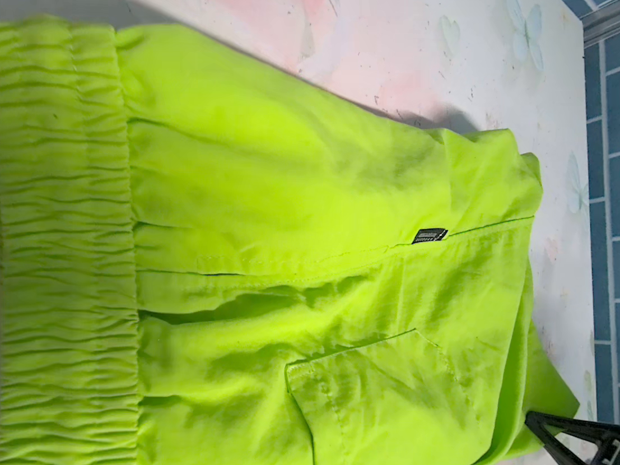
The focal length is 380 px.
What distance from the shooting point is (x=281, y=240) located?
0.213 m

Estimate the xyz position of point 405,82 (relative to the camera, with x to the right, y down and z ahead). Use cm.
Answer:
(7.6, -11.6, 36.8)

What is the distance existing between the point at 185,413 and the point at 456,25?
43.2cm

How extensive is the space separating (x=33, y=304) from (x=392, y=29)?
342 millimetres

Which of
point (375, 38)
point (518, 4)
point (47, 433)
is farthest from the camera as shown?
point (518, 4)

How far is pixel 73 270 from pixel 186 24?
14.8cm

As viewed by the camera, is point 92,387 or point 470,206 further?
point 470,206

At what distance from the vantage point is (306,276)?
0.752 feet

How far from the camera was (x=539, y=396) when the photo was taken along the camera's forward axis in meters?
0.432

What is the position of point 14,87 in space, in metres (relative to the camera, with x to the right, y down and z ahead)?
(-0.114, -0.052, 0.135)

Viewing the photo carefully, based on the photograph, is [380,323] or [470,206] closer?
[380,323]

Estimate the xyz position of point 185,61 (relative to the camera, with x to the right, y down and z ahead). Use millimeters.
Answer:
(-61, -75, 184)

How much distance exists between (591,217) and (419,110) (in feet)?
1.715

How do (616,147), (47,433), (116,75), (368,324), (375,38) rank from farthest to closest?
(616,147) > (375,38) > (368,324) > (116,75) > (47,433)

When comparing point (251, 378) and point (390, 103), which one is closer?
point (251, 378)

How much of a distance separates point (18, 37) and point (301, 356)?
0.193m

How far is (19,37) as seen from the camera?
13.8cm

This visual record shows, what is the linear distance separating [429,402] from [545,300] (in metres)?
0.331

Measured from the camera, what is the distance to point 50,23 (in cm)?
14.5

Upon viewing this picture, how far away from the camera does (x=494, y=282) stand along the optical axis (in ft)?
1.214

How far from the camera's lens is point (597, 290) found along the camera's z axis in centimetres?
72.1

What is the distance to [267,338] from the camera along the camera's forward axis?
20.2 centimetres

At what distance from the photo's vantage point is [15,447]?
11.1 cm
